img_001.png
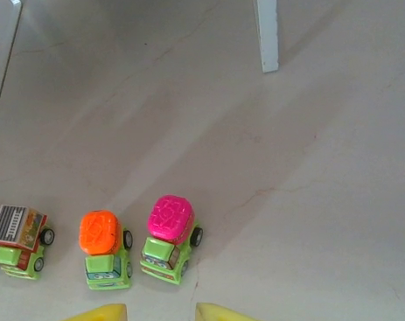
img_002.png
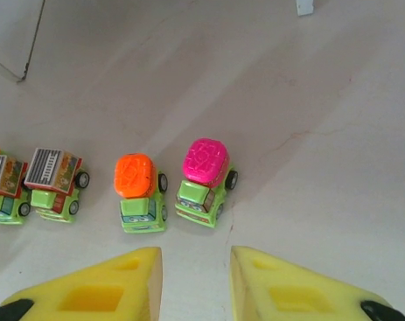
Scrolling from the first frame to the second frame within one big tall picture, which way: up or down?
Down
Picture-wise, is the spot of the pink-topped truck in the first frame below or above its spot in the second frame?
Below
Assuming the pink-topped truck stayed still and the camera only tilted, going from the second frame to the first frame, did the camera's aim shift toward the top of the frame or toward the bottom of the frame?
Toward the top of the frame
